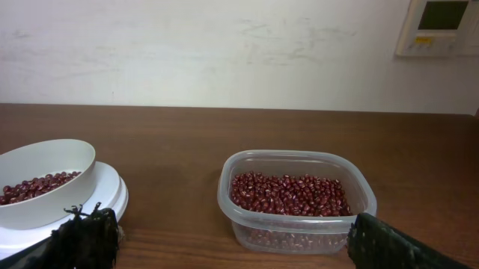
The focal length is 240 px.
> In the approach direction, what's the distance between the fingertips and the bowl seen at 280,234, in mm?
Approx. 103 mm.
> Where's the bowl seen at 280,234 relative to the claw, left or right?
Right.
